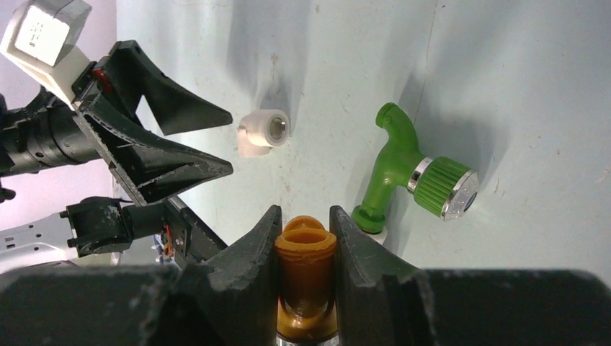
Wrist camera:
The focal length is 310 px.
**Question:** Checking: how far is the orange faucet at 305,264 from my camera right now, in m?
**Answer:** 0.104 metres

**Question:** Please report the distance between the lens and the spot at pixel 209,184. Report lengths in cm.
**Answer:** 46.1 centimetres

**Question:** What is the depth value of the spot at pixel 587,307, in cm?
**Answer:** 3.1 centimetres

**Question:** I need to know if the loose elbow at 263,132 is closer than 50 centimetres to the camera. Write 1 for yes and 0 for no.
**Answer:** 1

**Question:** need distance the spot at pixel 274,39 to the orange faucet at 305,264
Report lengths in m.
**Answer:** 0.280 metres

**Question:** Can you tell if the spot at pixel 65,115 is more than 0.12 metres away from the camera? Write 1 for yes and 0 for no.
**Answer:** 1

